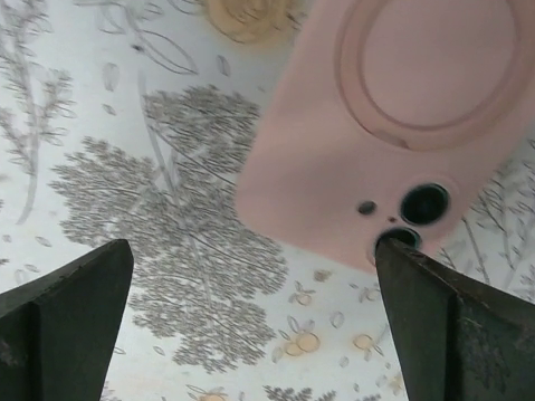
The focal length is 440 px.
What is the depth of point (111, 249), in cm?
13.1
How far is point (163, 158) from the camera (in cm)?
15.5
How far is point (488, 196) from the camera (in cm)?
15.6
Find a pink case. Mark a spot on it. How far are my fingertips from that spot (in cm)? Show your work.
Where the fingertips would meet: pixel (250, 250), depth ≈ 14.9 cm
Pink case: pixel (436, 43), depth ≈ 12.2 cm
Forward = object depth - fingertip depth = 12.2 - 14.9 = -2.7 cm
Right of the fingertips ≈ 5.2 cm
Down from the fingertips ≈ -6.2 cm
Total distance = √(forward² + right² + down²) = √((-2.7)² + 5.2² + (-6.2)²) = 8.5 cm
